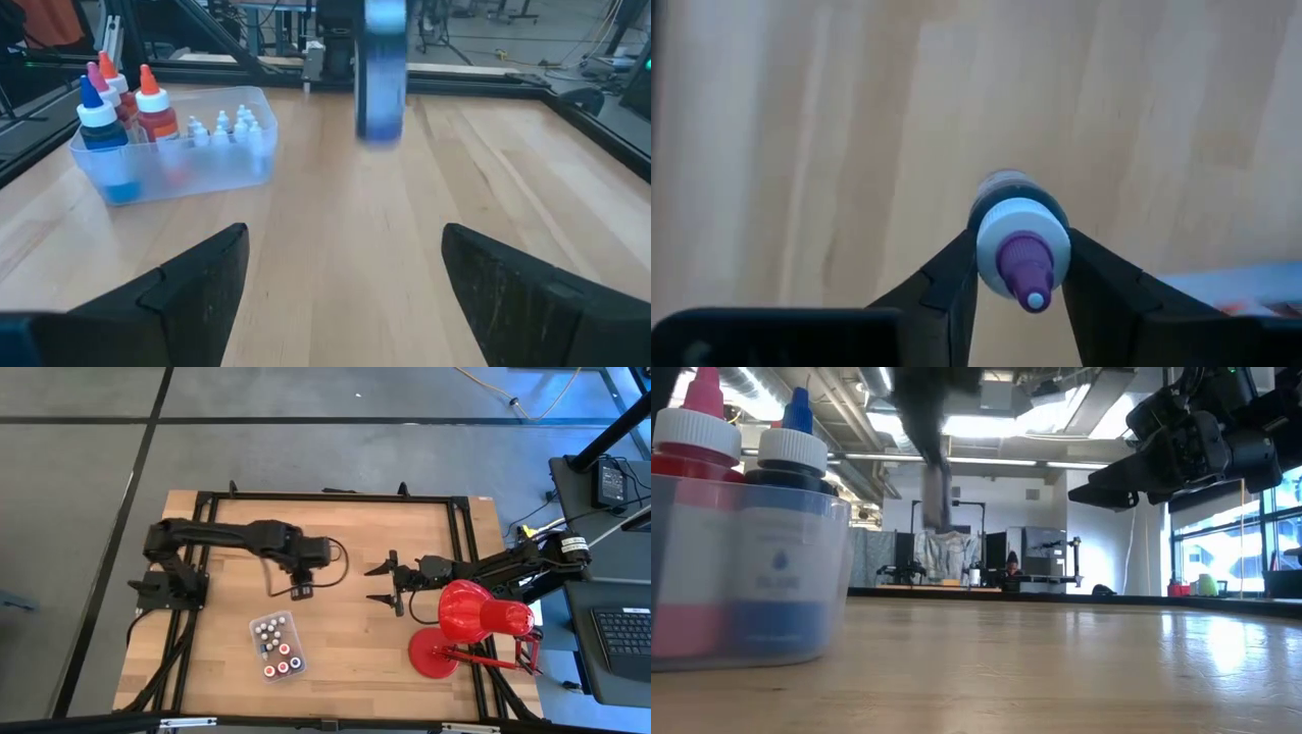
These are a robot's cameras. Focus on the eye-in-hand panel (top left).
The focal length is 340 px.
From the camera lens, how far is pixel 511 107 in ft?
1.89

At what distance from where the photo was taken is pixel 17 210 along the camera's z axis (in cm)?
31.9

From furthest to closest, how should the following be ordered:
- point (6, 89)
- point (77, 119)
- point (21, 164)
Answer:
1. point (6, 89)
2. point (77, 119)
3. point (21, 164)

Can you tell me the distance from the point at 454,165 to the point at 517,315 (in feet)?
1.20

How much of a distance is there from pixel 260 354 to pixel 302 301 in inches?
1.84

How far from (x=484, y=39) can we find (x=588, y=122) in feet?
13.38

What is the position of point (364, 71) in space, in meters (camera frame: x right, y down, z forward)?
(0.025, -0.072, 0.223)

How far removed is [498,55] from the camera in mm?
3689

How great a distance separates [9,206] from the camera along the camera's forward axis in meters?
0.32

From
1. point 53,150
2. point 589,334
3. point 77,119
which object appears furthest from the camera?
point 77,119

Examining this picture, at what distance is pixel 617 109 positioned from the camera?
2.88 m

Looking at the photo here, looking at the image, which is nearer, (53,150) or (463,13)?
(53,150)

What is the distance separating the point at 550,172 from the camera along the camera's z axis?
0.41m

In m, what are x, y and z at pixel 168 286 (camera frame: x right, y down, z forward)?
(-0.031, 0.020, 0.065)

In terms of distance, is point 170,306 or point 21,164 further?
point 21,164

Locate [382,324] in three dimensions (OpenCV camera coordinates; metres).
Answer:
(0.040, 0.098, 0.240)

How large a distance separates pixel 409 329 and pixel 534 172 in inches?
11.14

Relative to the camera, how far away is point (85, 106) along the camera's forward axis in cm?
28.4

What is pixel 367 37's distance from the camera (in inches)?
8.42

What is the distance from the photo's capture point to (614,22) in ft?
11.60

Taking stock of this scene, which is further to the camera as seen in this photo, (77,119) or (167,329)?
(77,119)

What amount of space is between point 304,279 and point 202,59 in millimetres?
596

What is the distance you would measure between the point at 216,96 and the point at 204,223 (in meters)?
0.17
